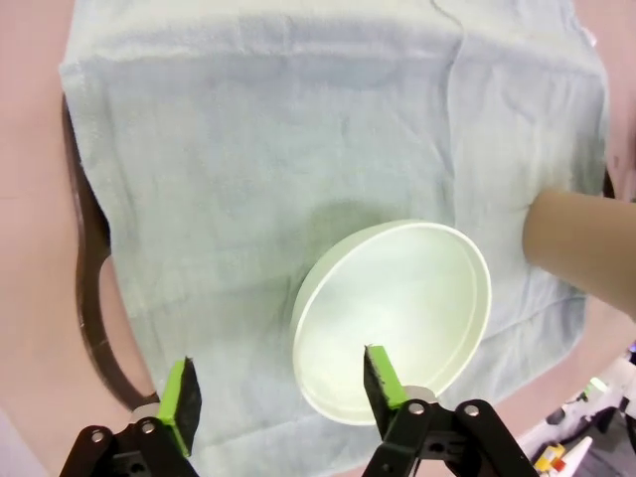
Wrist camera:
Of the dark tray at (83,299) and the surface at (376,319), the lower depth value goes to the dark tray at (83,299).
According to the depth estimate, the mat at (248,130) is 16.8cm from the camera.
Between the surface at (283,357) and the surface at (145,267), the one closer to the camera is the surface at (145,267).
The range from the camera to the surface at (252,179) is 17.7cm.
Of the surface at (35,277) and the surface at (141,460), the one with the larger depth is the surface at (35,277).
